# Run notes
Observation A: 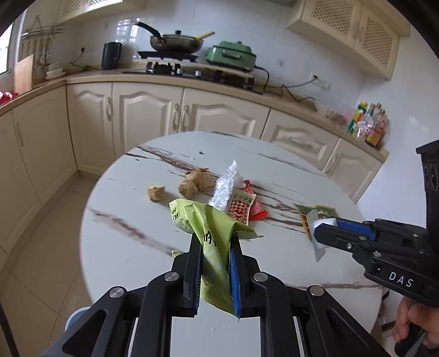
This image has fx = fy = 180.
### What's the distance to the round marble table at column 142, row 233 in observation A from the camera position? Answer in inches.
approx. 8.7 inches

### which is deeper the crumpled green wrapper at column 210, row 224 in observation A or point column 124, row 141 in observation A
point column 124, row 141 in observation A

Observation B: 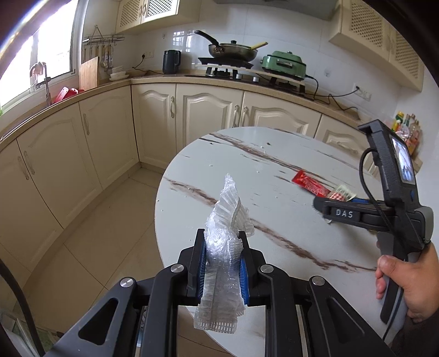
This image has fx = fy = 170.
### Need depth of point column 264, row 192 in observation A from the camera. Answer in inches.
approx. 13.8 inches

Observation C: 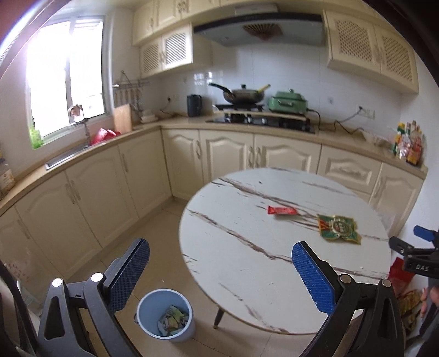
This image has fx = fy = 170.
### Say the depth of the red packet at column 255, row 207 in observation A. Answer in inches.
approx. 11.7 inches

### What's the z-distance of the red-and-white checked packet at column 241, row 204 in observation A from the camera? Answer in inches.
approx. 11.5 inches

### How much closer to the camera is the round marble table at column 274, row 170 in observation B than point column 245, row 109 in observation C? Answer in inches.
34.4 inches

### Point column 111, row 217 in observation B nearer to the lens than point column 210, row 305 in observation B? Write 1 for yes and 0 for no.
0

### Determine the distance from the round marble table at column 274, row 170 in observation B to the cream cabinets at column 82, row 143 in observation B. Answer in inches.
approx. 43.3 inches

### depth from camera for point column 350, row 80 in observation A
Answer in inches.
approx. 43.0 inches

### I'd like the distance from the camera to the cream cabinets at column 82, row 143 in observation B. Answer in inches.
approx. 32.4 inches

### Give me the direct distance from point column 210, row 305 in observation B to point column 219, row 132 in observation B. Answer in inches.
approx. 16.6 inches

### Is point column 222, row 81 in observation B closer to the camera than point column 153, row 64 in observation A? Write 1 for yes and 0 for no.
1

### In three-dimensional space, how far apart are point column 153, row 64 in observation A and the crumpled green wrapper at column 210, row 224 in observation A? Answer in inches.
approx. 49.0 inches

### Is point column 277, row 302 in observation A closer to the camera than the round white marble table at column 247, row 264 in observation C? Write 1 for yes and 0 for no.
1

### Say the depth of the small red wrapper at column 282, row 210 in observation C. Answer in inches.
approx. 14.3 inches

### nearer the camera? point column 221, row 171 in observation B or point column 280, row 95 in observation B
point column 221, row 171 in observation B

